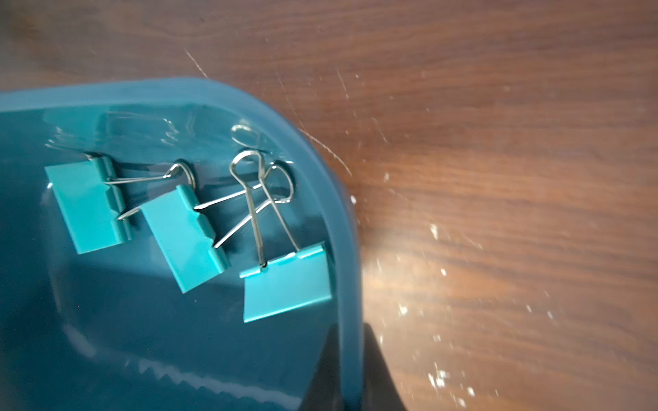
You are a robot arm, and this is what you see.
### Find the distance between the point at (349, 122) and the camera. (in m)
approx. 0.145 m

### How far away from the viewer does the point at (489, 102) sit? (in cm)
approx. 12.3 cm

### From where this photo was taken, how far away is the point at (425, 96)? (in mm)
approx. 130 mm

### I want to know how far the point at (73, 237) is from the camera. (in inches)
approx. 6.2 in

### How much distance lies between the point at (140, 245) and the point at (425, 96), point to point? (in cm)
approx. 21.5 cm

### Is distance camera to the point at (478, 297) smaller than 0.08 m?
no

